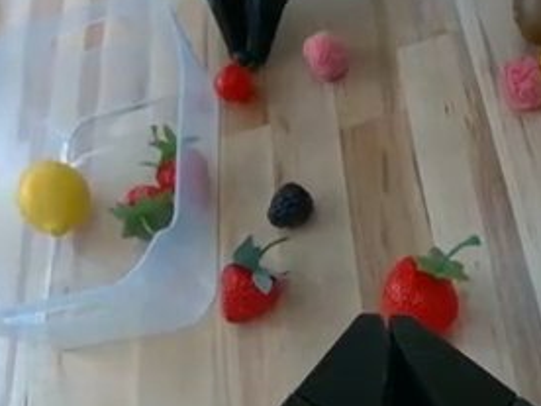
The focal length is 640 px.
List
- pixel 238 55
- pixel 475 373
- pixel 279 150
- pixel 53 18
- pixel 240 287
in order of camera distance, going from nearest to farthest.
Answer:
pixel 475 373 → pixel 240 287 → pixel 279 150 → pixel 238 55 → pixel 53 18

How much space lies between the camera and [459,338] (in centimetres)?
29.5

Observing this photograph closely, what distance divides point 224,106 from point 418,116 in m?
0.13

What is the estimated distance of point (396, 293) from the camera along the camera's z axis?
0.29 meters

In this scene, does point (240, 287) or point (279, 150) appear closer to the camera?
point (240, 287)

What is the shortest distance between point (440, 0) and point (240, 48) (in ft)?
0.43

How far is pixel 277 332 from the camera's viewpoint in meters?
0.33

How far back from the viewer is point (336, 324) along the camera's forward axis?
323mm

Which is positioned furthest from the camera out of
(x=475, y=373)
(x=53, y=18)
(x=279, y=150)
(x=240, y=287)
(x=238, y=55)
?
(x=53, y=18)

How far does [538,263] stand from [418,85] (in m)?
0.13

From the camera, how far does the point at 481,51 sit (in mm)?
368

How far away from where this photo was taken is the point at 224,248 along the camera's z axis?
1.224ft

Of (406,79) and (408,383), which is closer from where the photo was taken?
(408,383)

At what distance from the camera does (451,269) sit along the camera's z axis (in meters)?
0.30

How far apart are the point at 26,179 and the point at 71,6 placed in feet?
0.64

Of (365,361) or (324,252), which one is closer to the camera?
(365,361)

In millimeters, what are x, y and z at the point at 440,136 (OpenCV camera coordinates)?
(96, -37, 352)

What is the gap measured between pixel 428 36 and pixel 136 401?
273mm

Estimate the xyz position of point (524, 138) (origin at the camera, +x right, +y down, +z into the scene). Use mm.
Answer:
(137, -35, 331)

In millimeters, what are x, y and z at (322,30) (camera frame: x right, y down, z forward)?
(36, -113, 424)

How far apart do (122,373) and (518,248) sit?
0.23 m

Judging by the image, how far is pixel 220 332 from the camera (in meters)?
0.35

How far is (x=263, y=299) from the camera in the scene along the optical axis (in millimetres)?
336
